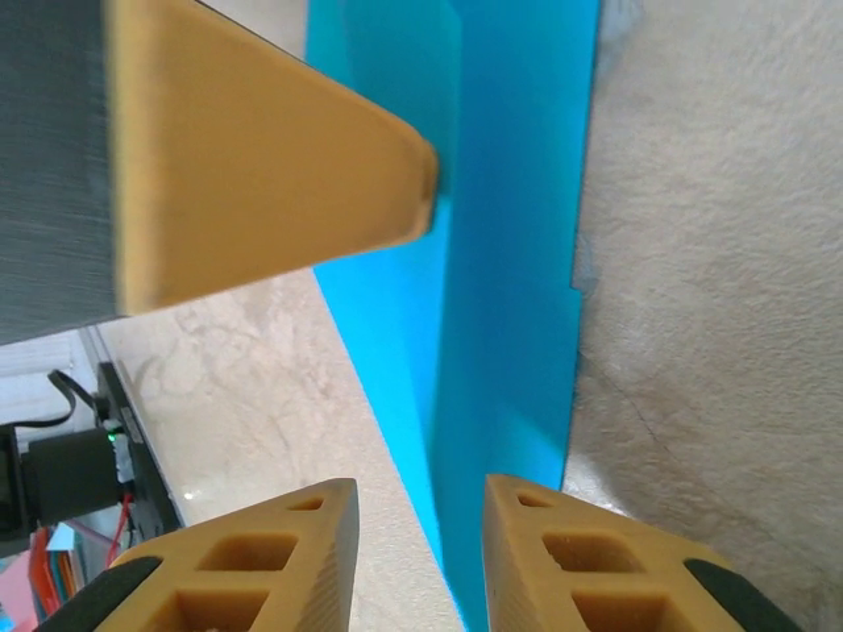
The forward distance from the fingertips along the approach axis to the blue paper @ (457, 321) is 0.039 m.
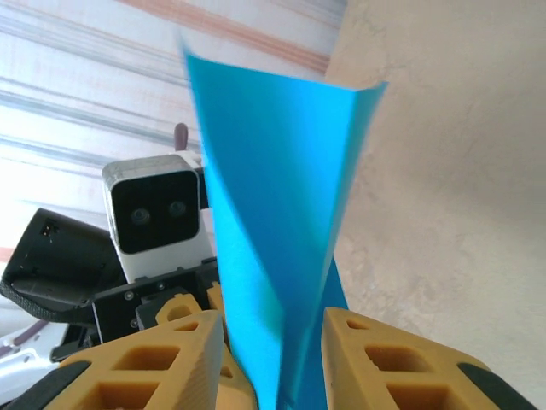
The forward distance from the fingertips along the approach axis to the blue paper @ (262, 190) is 0.012 m.
